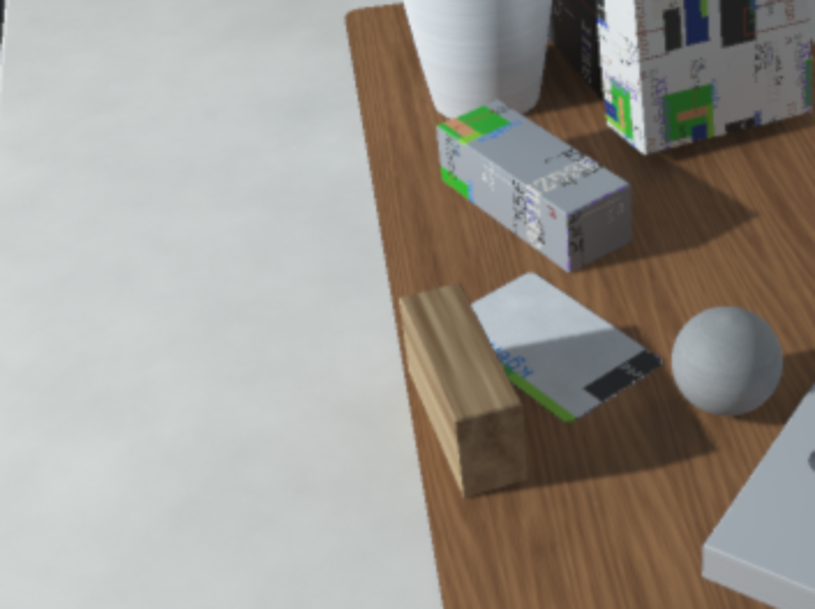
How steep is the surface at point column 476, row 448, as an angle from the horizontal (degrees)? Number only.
90
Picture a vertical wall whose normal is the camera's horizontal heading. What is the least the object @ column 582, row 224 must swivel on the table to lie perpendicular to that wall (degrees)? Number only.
29
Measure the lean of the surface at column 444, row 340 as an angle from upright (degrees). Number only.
90
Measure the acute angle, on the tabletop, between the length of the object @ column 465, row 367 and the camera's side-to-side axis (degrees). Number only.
75
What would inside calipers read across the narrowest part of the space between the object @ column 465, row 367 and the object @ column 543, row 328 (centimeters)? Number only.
0.3
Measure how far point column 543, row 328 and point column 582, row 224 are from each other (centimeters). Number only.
5.3
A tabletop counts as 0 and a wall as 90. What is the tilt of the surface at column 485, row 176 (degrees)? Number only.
89
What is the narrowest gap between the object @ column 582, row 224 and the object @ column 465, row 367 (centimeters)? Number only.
7.0
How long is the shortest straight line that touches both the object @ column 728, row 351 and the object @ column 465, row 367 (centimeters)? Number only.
6.6
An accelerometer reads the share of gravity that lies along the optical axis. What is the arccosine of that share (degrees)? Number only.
52
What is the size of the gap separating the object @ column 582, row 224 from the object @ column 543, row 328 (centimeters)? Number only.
1.1
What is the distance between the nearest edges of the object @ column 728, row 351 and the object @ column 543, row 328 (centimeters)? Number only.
1.8
